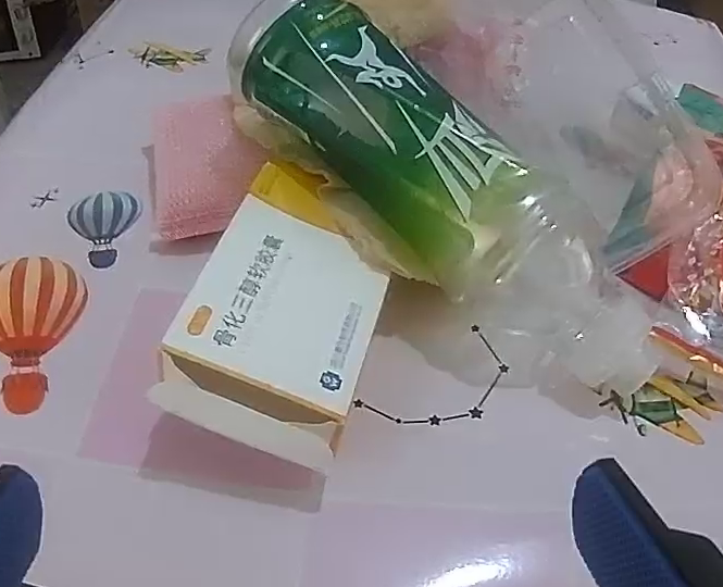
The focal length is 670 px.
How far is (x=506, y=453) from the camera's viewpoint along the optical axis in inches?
10.23

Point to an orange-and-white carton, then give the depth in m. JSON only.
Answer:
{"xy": [274, 336], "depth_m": 0.252}

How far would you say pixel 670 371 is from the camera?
29.0cm

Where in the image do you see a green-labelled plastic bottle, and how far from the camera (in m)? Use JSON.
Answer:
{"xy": [394, 140], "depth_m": 0.287}

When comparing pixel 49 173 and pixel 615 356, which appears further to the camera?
pixel 49 173

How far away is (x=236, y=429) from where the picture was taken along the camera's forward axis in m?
0.238

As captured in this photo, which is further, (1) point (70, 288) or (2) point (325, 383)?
(1) point (70, 288)

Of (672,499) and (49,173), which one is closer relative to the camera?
(672,499)

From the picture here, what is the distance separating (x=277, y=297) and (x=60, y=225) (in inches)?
6.27

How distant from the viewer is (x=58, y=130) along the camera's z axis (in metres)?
0.414

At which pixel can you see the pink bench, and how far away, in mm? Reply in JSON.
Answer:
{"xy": [415, 521], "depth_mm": 238}

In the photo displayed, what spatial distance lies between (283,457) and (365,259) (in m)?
0.099

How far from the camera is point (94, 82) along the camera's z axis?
0.463 m

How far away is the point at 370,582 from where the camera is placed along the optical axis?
22.1cm

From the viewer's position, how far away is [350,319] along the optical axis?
10.73 inches

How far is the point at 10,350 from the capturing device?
281 millimetres

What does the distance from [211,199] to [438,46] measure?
16.1 centimetres

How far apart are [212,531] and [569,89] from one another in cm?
28.9

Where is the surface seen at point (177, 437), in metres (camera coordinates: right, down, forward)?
(-0.073, 0.058, 0.257)

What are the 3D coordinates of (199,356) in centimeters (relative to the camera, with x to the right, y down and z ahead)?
(-5.8, 2.2, 23.4)

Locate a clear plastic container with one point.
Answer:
(578, 53)
